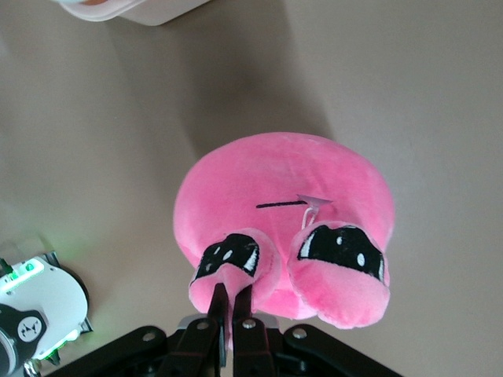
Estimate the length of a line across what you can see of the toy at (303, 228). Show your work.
Actual size ≈ 15.7 cm
Opposite edges: (174, 214), (388, 238)
Size in pixels = √((388 - 174)² + (238 - 214)²) = 215 px
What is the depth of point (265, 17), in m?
0.42
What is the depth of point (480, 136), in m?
0.41
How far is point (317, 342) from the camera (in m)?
0.10
